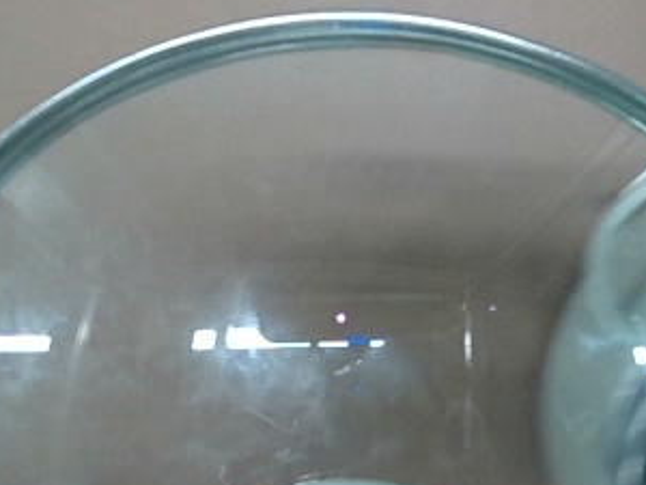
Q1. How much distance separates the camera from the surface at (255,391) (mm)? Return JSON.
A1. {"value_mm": 375}

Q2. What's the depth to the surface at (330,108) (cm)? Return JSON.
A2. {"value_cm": 38}

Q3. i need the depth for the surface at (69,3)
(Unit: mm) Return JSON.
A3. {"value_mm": 415}

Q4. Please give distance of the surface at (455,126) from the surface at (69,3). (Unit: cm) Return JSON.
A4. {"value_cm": 19}

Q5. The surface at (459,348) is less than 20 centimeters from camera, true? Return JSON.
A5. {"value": false}

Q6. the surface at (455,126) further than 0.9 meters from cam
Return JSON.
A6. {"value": false}

